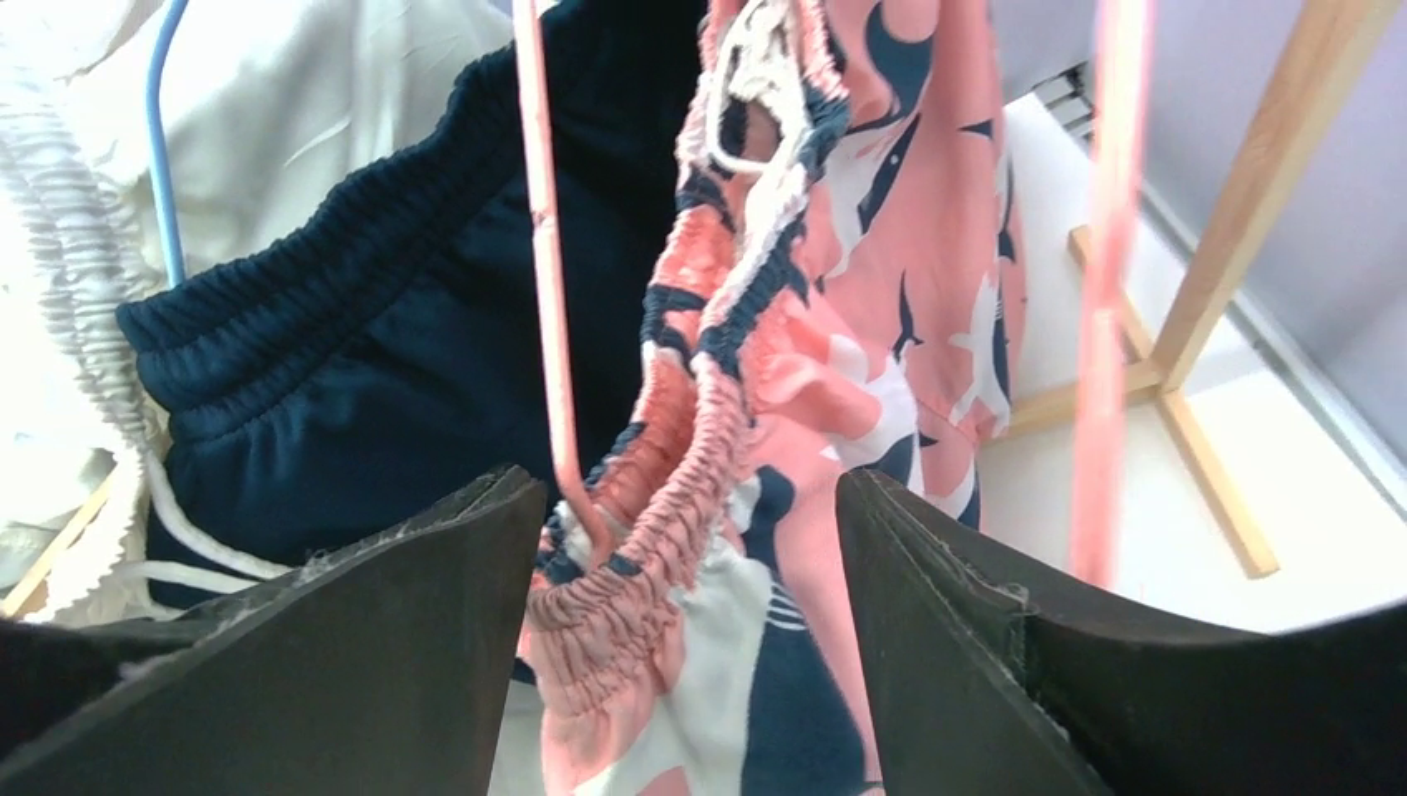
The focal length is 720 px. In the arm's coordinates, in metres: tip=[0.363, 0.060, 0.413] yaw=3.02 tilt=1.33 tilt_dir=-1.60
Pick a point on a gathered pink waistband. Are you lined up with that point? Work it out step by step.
Gathered pink waistband: at (656, 498)
Going straight down, the gripper lands at: (898, 655)
Error right in the picture ≈ -0.013 m
Error up in the picture ≈ 0.002 m
Picture right, in the arm's axes = (cos(yaw), sin(yaw)) = (cos(3.02), sin(3.02)) = (-0.993, 0.121)
Picture up, in the arm's axes = (-sin(yaw), cos(yaw)) = (-0.121, -0.993)
Move = error right * picture right + error up * picture up = -0.013 * (-0.993, 0.121) + 0.002 * (-0.121, -0.993) = (0.013, -0.004) m
Goal = tip + move = (0.363, 0.060) + (0.013, -0.004) = (0.376, 0.056) m
Distance to move = sqrt(0.013^2 + (-0.004)^2) = 0.014 m
Lined up (within 0.02 m)? 0.014 < 0.02, so yes
